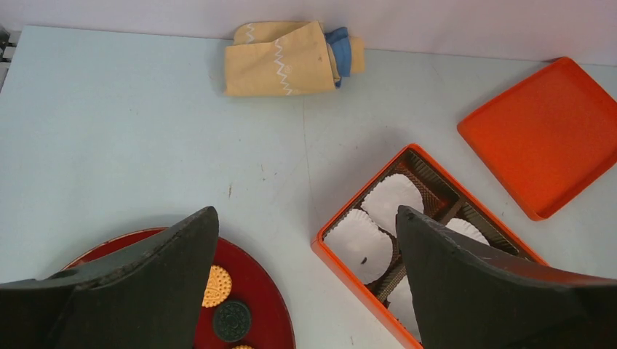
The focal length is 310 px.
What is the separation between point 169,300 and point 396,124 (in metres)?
0.47

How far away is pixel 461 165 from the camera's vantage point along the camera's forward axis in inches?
19.85

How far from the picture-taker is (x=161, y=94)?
468mm

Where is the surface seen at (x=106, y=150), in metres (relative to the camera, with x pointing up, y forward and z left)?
(0.034, 0.426, 0.280)

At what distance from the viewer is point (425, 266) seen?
0.368 ft

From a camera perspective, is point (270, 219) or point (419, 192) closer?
point (270, 219)

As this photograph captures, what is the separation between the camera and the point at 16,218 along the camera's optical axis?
381mm

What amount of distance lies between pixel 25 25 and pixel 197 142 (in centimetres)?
33.1

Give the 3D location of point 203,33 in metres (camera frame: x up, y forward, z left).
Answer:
(0.233, 0.511, 0.176)

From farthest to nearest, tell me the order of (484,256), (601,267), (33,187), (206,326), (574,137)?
1. (574,137)
2. (601,267)
3. (33,187)
4. (206,326)
5. (484,256)

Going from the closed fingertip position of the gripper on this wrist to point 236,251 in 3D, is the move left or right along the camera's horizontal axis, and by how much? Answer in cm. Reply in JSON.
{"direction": "left", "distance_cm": 9.0}

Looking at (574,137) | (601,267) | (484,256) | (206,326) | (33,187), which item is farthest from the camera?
(574,137)

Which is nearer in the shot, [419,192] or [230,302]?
[230,302]

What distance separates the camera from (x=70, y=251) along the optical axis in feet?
1.24

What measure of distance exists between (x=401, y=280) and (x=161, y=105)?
415mm

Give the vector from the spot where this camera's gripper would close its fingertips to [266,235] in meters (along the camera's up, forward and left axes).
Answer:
(-0.062, 0.268, 0.057)

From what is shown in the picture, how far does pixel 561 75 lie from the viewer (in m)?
0.61

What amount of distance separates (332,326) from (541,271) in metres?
0.36

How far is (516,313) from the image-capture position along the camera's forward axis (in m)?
0.06

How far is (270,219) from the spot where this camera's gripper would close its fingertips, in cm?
28.5

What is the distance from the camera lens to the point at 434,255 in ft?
0.34

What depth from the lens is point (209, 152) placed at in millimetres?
448

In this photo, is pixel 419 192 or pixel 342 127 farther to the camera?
pixel 342 127

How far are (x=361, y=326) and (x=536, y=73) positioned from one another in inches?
22.37

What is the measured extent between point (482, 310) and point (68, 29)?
0.64 meters

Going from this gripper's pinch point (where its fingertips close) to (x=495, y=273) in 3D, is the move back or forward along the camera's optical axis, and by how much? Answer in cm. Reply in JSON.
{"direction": "back", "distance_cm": 7.8}

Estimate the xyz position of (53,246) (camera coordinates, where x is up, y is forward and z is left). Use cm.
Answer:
(-8.6, 37.6, 31.2)
